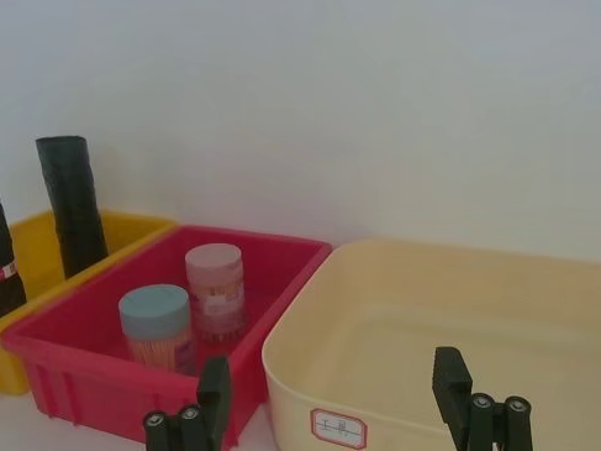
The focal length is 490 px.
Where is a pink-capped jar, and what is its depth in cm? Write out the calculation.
Location: (212, 263)
Endpoints: (211, 243), (223, 340)
Span in the image = sqrt((223 - 211)^2 + (340 - 243)^2) = 98 px
Real span ≈ 8.7 cm
Depth = focal length * real span / span in the image = 490 * 8.7 / 98 = 43.5 cm
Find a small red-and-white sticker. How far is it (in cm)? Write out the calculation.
Location: (336, 429)
Endpoints: (311, 422), (367, 436)
Span in the image = sqrt((367 - 311)^2 + (436 - 422)^2) = 58 px
Real span ≈ 3.1 cm
Depth = focal length * real span / span in the image = 490 * 3.1 / 58 = 26.2 cm
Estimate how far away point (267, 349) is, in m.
0.31
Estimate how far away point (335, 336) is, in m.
0.44
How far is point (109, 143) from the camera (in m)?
0.54
